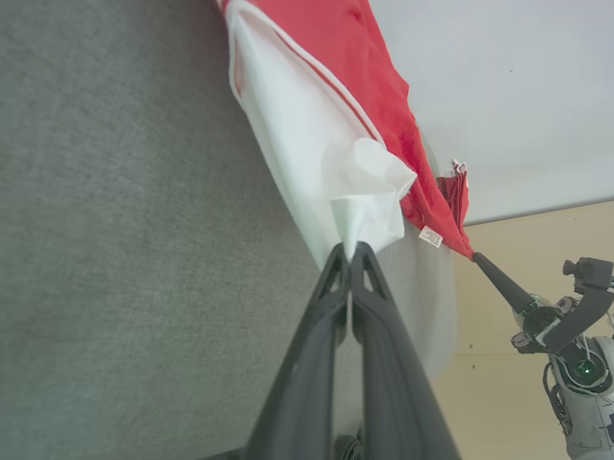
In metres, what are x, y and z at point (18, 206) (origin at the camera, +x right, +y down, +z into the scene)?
(-0.104, -0.008, 0.121)

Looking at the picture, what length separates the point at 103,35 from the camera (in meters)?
0.154

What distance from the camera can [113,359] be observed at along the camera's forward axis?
13.6cm

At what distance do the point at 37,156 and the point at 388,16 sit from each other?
1.951ft

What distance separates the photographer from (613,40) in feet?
1.727

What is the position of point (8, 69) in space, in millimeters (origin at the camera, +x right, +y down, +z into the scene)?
(-110, -59, 123)

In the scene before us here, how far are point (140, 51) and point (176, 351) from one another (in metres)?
0.153

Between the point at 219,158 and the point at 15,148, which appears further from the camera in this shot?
the point at 219,158

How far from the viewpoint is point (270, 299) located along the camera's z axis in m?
0.218

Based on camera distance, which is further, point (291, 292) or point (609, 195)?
point (609, 195)

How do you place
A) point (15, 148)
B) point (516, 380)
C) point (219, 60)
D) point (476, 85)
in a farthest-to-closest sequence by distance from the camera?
point (516, 380) > point (476, 85) > point (219, 60) > point (15, 148)

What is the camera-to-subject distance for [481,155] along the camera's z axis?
834mm

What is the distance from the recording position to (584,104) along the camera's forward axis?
25.79 inches

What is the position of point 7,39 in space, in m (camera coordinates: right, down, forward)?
(-0.112, -0.072, 0.124)

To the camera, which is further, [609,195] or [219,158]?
[609,195]

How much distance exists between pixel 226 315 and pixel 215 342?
16 mm

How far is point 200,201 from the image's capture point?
0.599 ft

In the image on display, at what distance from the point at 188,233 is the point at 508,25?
0.686m

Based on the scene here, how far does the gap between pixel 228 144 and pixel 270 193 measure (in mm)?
44

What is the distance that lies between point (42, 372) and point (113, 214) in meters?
0.066

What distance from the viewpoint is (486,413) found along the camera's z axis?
840 mm

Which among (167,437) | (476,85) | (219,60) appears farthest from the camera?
(476,85)

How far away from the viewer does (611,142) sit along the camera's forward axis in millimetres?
737
